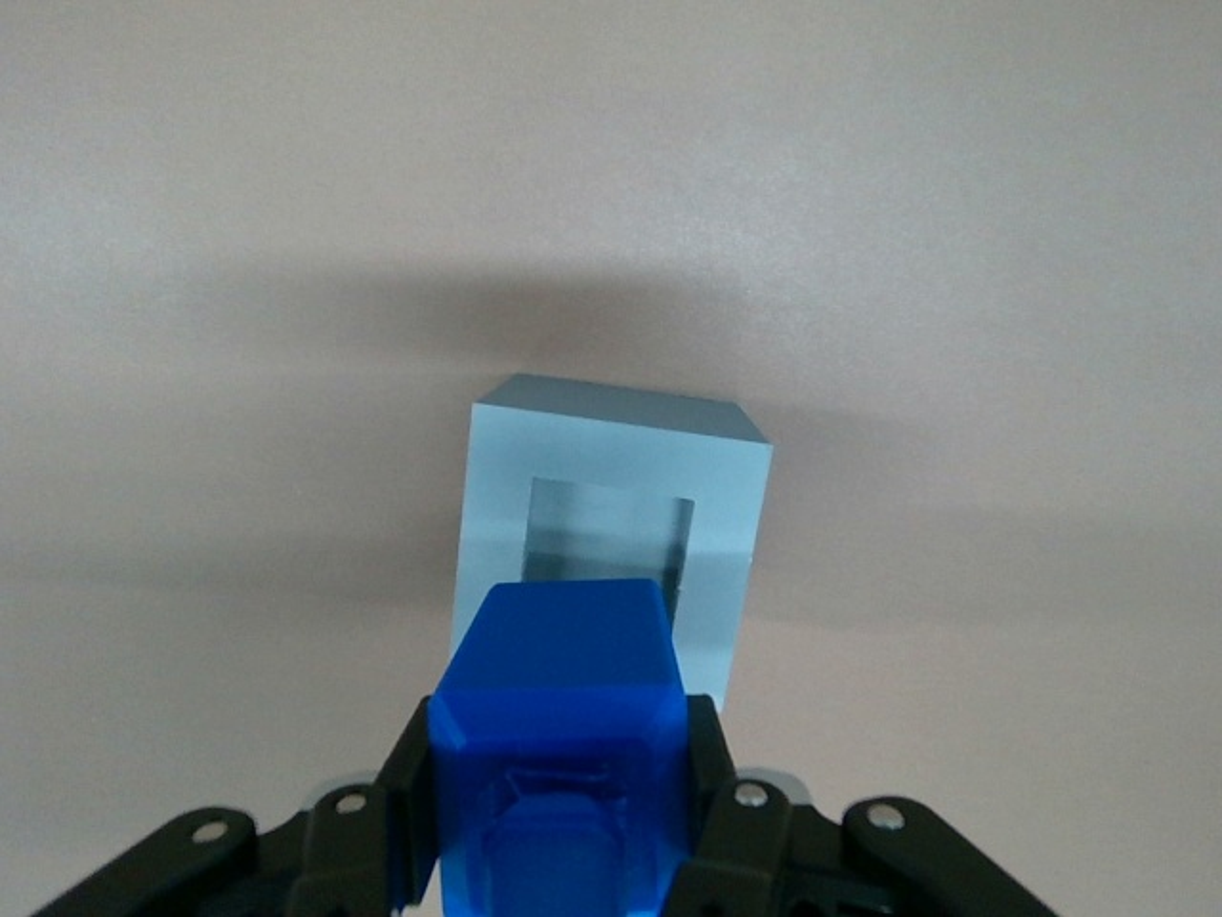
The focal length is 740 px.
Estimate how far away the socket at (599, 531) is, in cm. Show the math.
Real size ≈ 9.3 cm
Edges: (462, 506), (751, 559)
Apparent size = √((751 − 462)² + (559 − 506)²) = 294 px
Distance = focal length × real size / apparent size = 740 × 9.3 / 294 = 23.4 cm
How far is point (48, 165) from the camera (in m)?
0.283
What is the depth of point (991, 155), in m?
0.277
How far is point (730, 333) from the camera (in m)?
0.293
